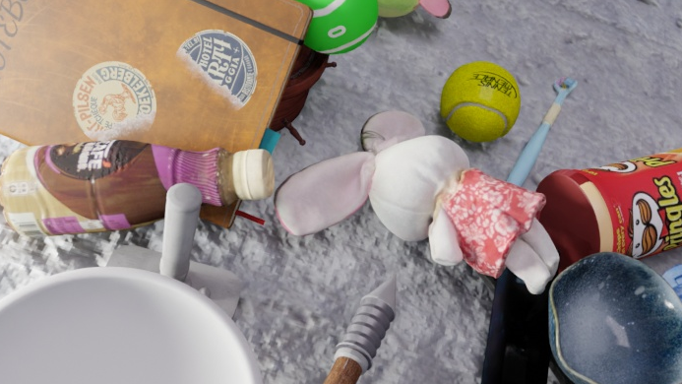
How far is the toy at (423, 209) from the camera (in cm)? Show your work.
Opposite edges: (275, 191), (558, 259)
Actual span parallel to the image plane ≈ 20.9 cm
Span in the image = √((558 - 275)² + (259 - 191)²) = 291 px
Focal length ≈ 900 px
Depth = focal length × actual span / span in the image = 900 × 20.9 / 291 = 64.6 cm
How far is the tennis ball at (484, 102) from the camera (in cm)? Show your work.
Opposite edges: (479, 60), (479, 143)
Actual span parallel to the image plane ≈ 6.7 cm
Span in the image = 143 - 60 = 83 px
Depth = focal length × actual span / span in the image = 900 × 6.7 / 83 = 72.7 cm
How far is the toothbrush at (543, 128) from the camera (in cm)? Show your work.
Opposite edges: (569, 78), (513, 183)
Actual span parallel to the image plane ≈ 10.2 cm
Span in the image = √((569 - 513)² + (183 - 78)²) = 119 px
Depth = focal length × actual span / span in the image = 900 × 10.2 / 119 = 77.1 cm
